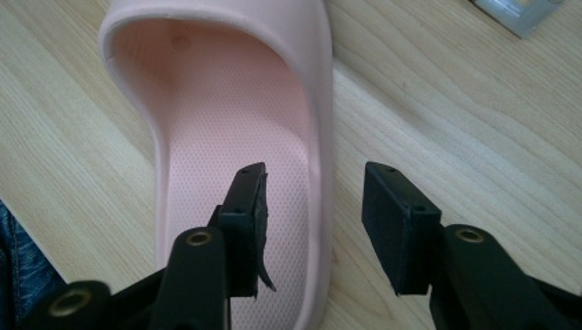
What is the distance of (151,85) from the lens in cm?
14.0

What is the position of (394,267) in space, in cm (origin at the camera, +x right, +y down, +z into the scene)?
(2.7, 2.7, 7.9)

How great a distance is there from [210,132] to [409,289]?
0.118 meters

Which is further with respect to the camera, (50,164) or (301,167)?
(50,164)

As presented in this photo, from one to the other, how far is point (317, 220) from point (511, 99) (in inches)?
5.26

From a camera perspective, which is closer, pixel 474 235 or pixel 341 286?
pixel 474 235

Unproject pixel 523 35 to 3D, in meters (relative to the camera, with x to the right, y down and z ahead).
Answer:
(0.137, -0.076, 0.174)

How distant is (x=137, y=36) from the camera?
0.123 m

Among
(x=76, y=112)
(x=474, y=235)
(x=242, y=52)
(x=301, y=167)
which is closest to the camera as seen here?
(x=474, y=235)

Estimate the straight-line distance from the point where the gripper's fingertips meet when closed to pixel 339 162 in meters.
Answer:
0.063

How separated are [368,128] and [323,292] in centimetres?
9.3

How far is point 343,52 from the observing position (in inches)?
7.21

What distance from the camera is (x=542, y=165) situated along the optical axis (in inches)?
6.40

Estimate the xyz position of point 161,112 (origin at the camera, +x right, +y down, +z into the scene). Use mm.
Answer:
(-63, -26, 145)

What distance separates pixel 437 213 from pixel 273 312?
0.094 metres

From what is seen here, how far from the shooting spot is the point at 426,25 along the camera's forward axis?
18.2cm

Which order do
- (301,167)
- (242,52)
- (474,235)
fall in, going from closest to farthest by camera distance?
(474,235) → (301,167) → (242,52)

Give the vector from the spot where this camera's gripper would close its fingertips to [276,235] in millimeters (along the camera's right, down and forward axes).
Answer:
(-15, 27, 27)

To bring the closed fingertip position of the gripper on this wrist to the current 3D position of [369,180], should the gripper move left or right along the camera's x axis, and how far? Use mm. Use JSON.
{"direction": "right", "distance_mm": 17}

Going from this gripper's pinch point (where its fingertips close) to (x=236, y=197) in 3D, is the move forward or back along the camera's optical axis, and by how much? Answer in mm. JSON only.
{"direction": "back", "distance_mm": 32}

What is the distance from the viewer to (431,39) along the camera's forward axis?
0.591ft

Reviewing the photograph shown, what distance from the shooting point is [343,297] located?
6.25 inches

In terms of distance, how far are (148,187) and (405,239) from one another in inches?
6.07

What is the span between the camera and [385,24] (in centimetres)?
18.4

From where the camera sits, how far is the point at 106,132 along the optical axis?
186 millimetres

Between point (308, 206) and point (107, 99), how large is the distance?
148 millimetres
